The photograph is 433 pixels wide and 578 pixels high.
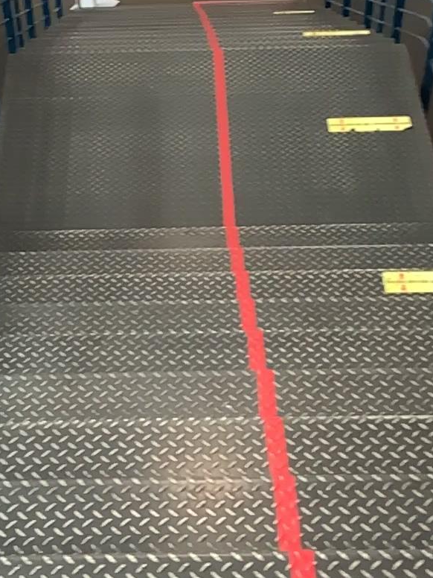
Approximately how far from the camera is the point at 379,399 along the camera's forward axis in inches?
134

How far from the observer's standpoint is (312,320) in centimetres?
407

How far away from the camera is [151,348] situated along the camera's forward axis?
3821 millimetres

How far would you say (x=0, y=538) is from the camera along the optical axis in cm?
266

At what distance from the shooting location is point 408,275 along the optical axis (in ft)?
14.5

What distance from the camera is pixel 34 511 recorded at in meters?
2.79

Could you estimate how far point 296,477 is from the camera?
3.01 m
